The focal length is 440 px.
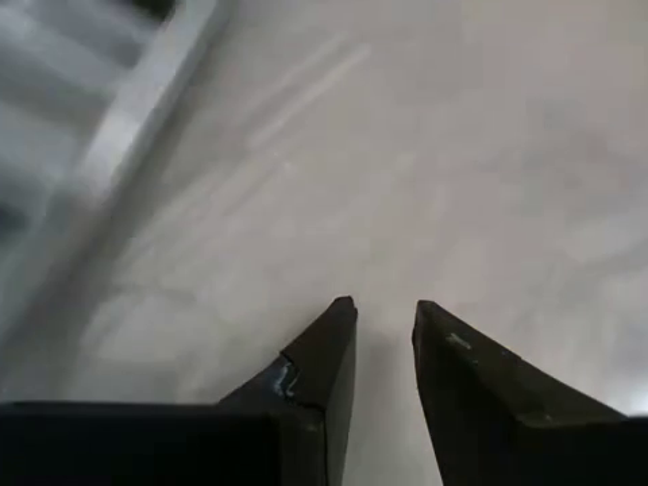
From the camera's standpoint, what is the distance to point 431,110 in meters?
0.156

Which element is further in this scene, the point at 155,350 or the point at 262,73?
the point at 262,73

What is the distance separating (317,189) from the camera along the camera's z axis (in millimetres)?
123

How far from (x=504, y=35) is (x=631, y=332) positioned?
0.138 metres

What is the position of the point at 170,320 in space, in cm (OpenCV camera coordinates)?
(-3.4, 1.7, 9.6)

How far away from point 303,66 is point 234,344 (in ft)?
0.288

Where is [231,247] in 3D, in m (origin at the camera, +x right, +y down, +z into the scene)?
(-0.023, 0.001, 0.107)

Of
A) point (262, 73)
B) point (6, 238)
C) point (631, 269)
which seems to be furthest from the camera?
point (631, 269)

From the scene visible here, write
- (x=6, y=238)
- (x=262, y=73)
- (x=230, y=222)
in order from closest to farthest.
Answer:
(x=6, y=238)
(x=230, y=222)
(x=262, y=73)

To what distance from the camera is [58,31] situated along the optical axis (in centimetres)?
9.9

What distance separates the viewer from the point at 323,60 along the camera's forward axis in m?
0.141

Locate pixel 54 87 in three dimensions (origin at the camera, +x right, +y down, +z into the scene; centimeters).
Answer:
(-5.8, -3.4, 9.5)

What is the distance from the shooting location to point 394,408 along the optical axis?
111mm

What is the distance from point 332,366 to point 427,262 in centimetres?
6.8

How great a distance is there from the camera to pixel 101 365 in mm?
88

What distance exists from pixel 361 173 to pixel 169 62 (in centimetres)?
5.9

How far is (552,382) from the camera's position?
0.064 meters

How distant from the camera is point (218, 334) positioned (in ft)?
0.324

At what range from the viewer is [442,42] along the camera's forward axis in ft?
0.571

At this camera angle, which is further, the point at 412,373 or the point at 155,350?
the point at 412,373

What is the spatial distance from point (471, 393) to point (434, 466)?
5.5 cm

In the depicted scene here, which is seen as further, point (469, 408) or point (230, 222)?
point (230, 222)

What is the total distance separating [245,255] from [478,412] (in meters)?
0.065
